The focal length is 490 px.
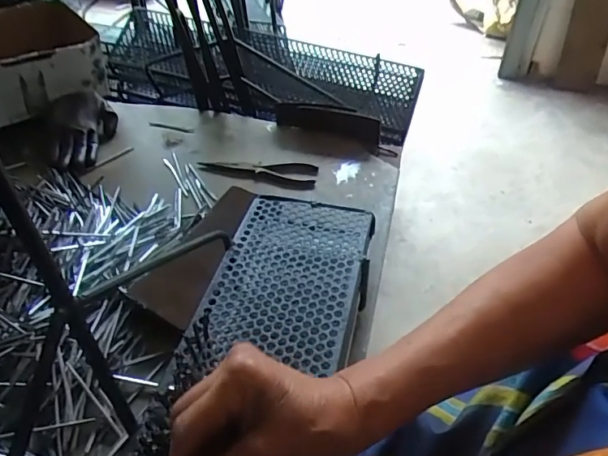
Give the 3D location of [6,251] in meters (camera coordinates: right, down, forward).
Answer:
(-0.341, 0.027, 0.563)

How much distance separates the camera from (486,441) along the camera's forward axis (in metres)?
0.409

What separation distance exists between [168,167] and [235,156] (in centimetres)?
10.7

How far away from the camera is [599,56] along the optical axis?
2.146 metres

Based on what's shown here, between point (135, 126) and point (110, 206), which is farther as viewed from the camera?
point (135, 126)

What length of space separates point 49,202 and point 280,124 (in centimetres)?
40.3

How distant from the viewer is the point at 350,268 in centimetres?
51.7

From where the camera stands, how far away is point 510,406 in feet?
1.365

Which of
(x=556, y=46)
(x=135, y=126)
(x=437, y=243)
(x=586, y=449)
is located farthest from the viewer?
(x=556, y=46)

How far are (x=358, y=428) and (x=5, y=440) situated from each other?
0.354 meters

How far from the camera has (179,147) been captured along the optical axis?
32.34 inches

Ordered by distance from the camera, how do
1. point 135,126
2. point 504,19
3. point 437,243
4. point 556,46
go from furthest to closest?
point 504,19
point 556,46
point 437,243
point 135,126

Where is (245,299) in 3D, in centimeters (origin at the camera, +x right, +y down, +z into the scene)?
(-5.8, 7.2, 48.8)

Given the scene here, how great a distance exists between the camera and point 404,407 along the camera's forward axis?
0.980 ft

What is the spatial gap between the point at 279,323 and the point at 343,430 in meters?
0.193

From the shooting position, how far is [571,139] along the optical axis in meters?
1.856

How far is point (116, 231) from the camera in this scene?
663 mm

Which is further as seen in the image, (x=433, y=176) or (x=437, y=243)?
(x=433, y=176)

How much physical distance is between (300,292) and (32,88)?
0.619 metres

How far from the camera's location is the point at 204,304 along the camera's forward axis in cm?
48.3

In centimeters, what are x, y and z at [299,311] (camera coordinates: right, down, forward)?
(-0.4, 8.1, 47.9)

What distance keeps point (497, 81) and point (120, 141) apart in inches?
75.90
